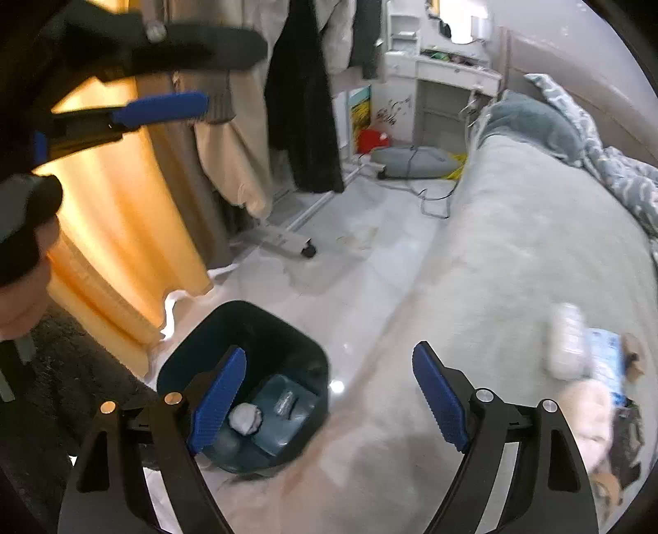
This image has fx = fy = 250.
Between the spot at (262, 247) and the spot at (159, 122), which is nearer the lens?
spot at (159, 122)
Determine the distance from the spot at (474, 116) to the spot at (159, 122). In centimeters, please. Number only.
150.0
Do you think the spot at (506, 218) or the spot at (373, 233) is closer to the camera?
spot at (506, 218)
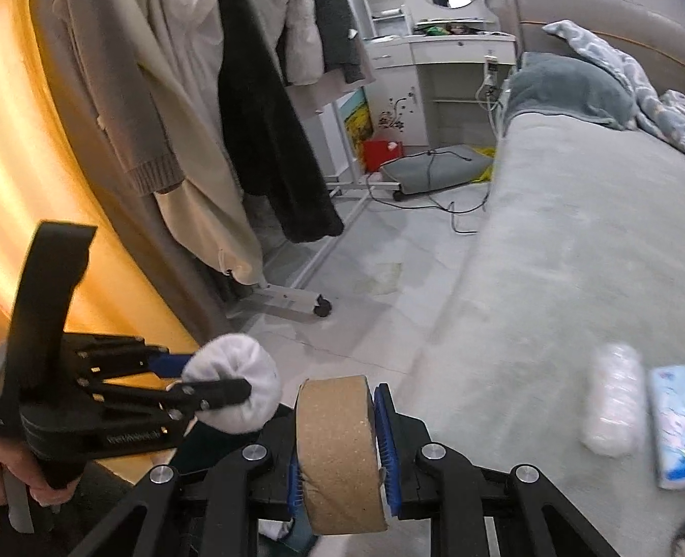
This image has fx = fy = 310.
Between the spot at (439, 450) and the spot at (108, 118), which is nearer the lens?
spot at (439, 450)
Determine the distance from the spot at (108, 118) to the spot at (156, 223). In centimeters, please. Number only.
31.7
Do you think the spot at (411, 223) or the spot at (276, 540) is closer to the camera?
spot at (276, 540)
